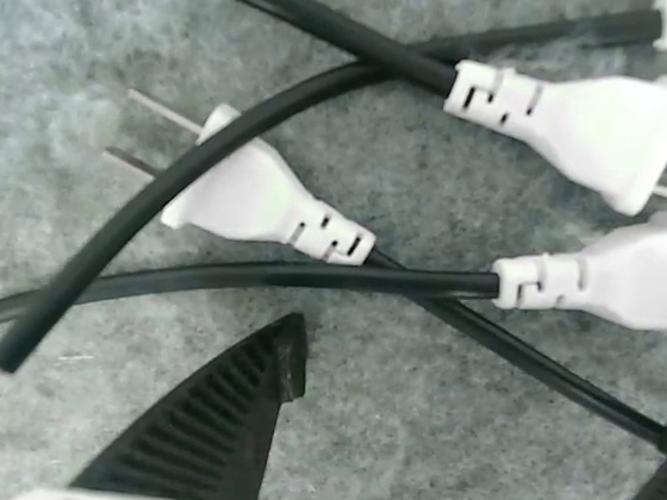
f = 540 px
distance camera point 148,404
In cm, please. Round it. Estimated at 13 cm.
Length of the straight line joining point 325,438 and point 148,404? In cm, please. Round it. The distance is about 4 cm.
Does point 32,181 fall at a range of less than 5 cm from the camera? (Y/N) N
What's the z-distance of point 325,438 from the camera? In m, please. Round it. Roughly 0.13 m from the viewpoint.
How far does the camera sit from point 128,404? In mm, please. Roughly 128 mm from the viewpoint.
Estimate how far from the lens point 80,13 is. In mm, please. Around 105 mm.
